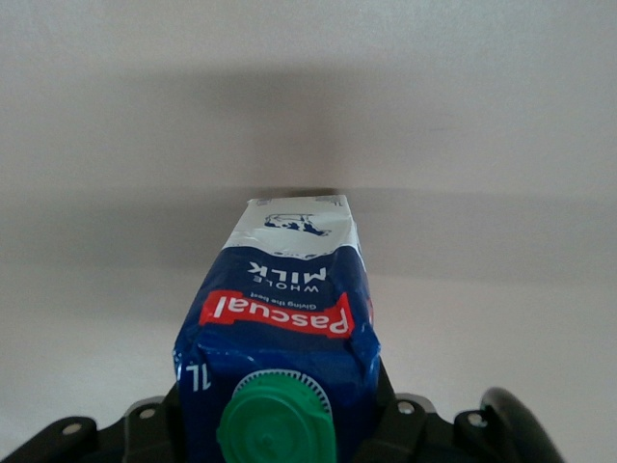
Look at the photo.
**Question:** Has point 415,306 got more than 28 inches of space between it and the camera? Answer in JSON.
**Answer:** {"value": false}

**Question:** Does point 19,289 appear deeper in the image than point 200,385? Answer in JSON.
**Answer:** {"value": true}

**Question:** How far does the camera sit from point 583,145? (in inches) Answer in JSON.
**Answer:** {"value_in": 10.6}

